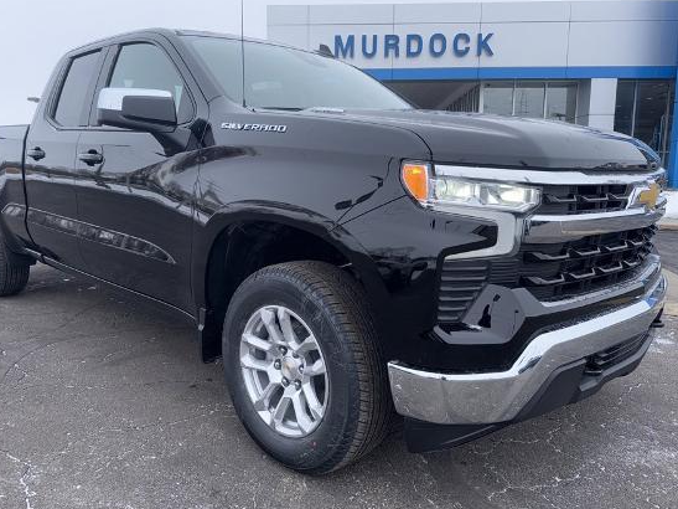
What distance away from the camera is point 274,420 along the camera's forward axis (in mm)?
2593

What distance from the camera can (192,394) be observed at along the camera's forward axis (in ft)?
10.9

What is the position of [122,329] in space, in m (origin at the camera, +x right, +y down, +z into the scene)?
(-1.55, 0.54, 4.38)

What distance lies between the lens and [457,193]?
2.05 metres

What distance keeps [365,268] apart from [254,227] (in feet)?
2.40

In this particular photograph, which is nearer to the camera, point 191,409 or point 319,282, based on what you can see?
point 319,282

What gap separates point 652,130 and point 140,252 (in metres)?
19.9

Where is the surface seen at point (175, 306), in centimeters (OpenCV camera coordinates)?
(-84, 26, 315)

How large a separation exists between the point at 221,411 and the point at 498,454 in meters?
1.36

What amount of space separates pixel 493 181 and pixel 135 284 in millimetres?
2150

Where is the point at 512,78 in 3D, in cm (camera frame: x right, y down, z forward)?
(528, -534, 1878)

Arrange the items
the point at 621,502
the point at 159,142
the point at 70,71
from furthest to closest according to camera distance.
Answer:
the point at 70,71, the point at 159,142, the point at 621,502

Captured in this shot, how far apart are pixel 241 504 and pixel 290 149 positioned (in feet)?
4.53

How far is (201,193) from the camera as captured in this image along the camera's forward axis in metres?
2.77

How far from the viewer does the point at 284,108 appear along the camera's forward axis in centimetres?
300

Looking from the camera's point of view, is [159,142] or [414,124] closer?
[414,124]

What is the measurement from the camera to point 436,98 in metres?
26.7

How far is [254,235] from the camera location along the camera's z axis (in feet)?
9.17

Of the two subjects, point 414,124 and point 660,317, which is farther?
point 660,317

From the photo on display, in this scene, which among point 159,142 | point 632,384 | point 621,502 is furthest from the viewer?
point 632,384

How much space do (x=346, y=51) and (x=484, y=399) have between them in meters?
18.0

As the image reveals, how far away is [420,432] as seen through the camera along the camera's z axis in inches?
86.4

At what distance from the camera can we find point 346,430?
7.46ft
